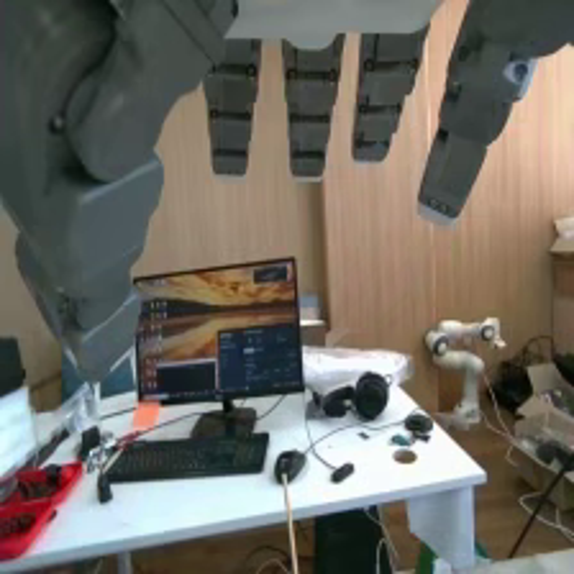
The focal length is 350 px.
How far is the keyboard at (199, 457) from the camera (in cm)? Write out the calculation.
Real span ≈ 42.6 cm
Opposite edges: (115, 463), (264, 453)
Span in pixels = √((264 - 115)² + (463 - 453)²) = 149 px
Depth = focal length · real span / span in pixels = 350 · 42.6 / 149 = 100.1 cm
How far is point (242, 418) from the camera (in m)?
1.158
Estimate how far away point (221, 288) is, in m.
1.145
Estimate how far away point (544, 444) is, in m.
1.912
